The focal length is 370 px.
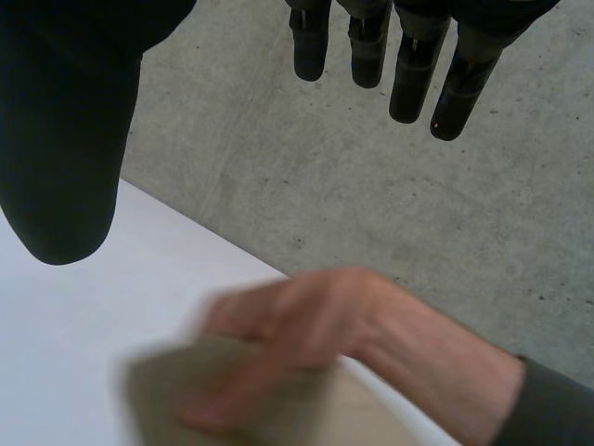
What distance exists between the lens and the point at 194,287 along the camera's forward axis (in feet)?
1.836

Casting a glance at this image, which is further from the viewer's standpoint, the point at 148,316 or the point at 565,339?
the point at 565,339

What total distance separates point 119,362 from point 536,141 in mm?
686

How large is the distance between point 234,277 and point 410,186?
357 mm

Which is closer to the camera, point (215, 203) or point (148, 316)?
point (148, 316)

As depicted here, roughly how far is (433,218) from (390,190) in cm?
9.4

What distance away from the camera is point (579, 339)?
64.6 centimetres

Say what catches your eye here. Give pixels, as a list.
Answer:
- shorts (316, 404)

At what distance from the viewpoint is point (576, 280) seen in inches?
24.74

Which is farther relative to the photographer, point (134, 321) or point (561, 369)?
point (561, 369)

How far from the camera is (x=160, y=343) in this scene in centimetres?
42.1

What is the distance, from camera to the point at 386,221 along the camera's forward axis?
0.686 metres

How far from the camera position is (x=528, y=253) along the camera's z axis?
638 millimetres

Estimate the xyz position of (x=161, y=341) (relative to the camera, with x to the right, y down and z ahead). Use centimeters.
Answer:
(-15.4, 14.2, 42.5)

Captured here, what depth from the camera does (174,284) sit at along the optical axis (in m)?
0.545

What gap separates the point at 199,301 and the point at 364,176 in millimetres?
366

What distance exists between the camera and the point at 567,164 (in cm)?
59.9

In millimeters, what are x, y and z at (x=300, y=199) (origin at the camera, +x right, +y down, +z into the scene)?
(13, -40, 716)
